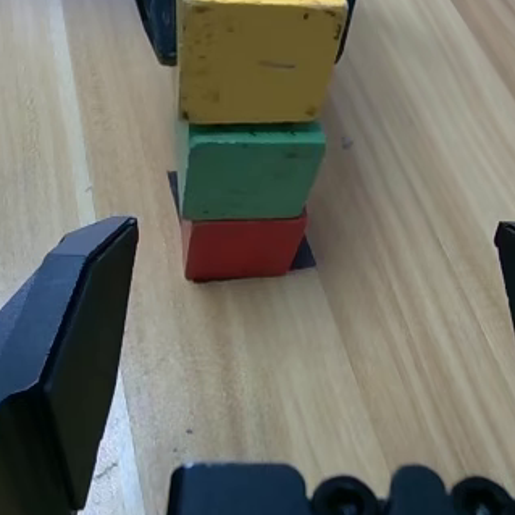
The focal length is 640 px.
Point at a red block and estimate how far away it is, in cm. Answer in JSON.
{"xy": [246, 249], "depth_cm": 22.8}
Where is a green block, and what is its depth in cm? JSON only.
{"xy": [252, 170], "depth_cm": 19.1}
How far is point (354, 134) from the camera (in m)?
0.301
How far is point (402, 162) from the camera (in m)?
0.296
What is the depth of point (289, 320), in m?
0.239
